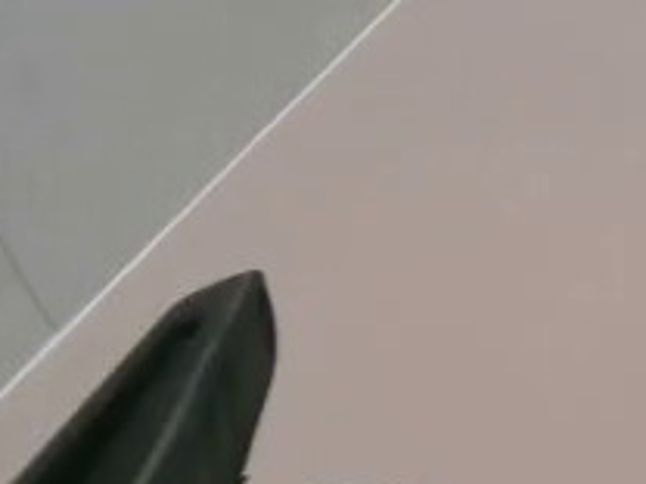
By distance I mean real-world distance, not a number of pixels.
A straight line from the point at column 113, row 1 to the point at column 302, row 373 would be 10.6 inches long.
The range from the camera to the point at column 514, row 330 is 21.7 inches.
Of the two, the point at column 113, row 1 and the point at column 405, row 141, the one nearest the camera is the point at column 113, row 1.
The point at column 473, row 482 sits 18.0 inches from the camera.
